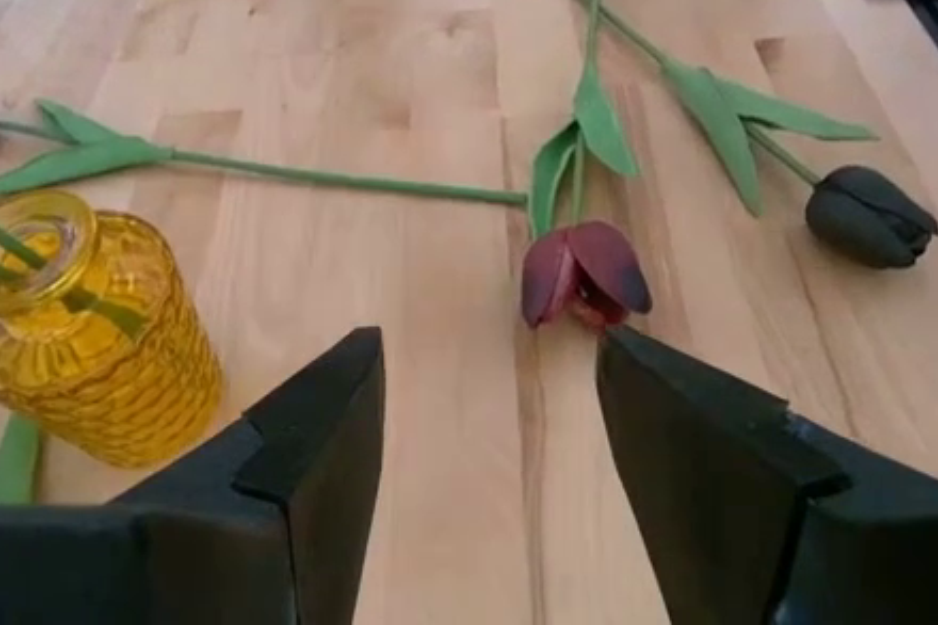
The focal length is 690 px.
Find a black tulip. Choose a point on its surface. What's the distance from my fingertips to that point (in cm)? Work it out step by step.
Where the fingertips would meet: pixel (487, 368), depth ≈ 11.0 cm
Black tulip: pixel (866, 218), depth ≈ 26.6 cm
Ahead = object depth - fingertip depth = 26.6 - 11.0 = 15.6 cm
Right of the fingertips ≈ 16.2 cm
Down from the fingertips ≈ -3.0 cm
Distance = √(ahead² + right² + down²) = √(15.6² + 16.2² + (-3.0)²) = 22.7 cm
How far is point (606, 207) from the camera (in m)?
0.32
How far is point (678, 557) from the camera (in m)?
0.08
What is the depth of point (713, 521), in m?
0.07
